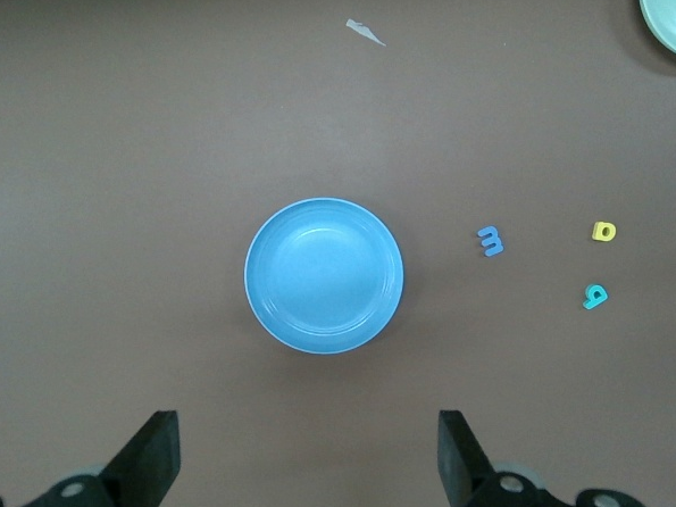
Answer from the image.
[request] the depth at the spot at (205,299)?
[A] 57 centimetres [B] 37 centimetres
[reply] A
[request] please estimate depth for the spot at (377,503)
[A] 92 centimetres [B] 40 centimetres [C] 60 centimetres
[reply] C
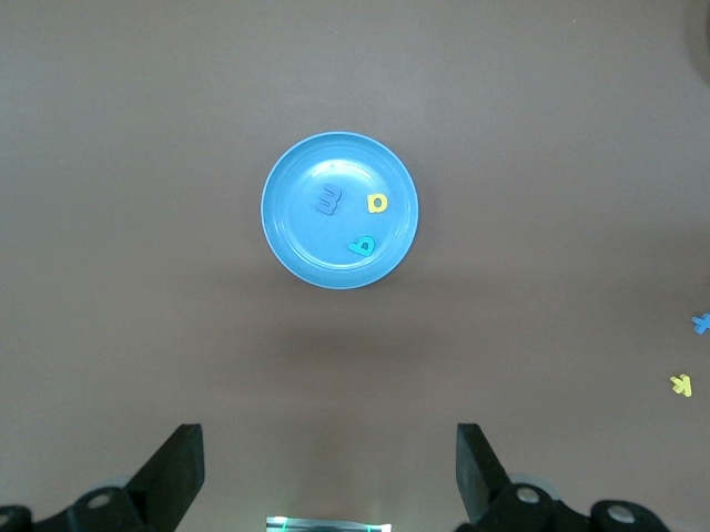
[request] the depth at the spot at (189,339)?
[A] 30 centimetres [B] 85 centimetres [C] 42 centimetres [D] 60 centimetres
[reply] D
[request] please estimate depth for the spot at (39,293)
[A] 59 centimetres [B] 29 centimetres [C] 14 centimetres [D] 119 centimetres
[reply] A
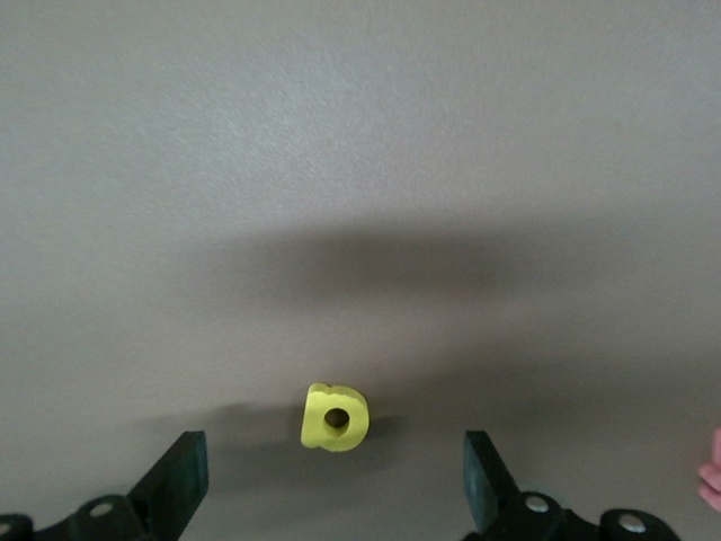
[request] the depth at the spot at (224,106)?
[A] 16 centimetres [B] 46 centimetres [C] 27 centimetres
[reply] A
[request] please estimate depth for the spot at (317,302)
[A] 17 centimetres [B] 65 centimetres [C] 9 centimetres [D] 33 centimetres
[reply] A
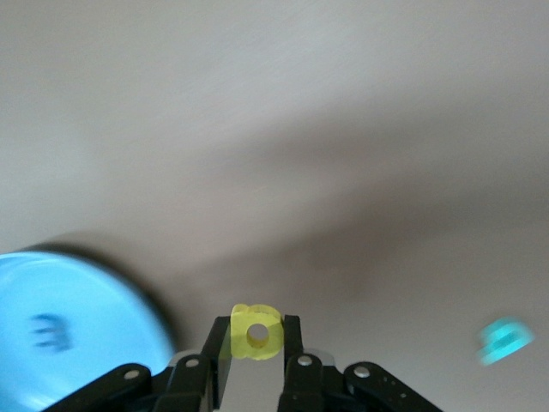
[request] the depth at the spot at (395,197)?
[A] 43 centimetres [B] 23 centimetres
[reply] B
[request] please estimate depth for the spot at (219,50)
[A] 5 centimetres [B] 21 centimetres [C] 11 centimetres [D] 43 centimetres
[reply] B
